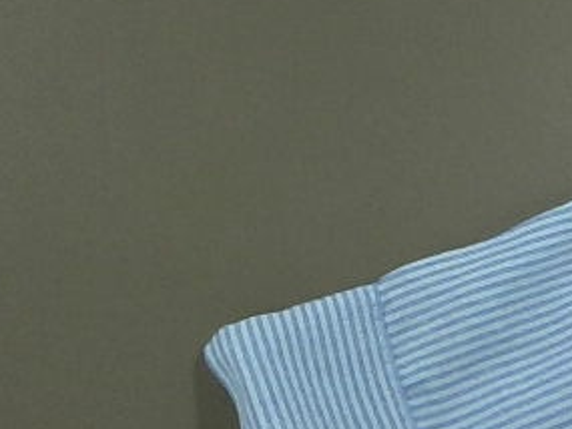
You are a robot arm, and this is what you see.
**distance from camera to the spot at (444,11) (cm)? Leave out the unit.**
25.3

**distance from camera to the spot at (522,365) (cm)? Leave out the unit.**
21.2

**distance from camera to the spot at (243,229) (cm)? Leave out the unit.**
22.8

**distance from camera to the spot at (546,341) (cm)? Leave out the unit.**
21.4

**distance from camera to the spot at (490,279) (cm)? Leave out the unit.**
21.9

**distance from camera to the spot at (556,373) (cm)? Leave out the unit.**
21.1

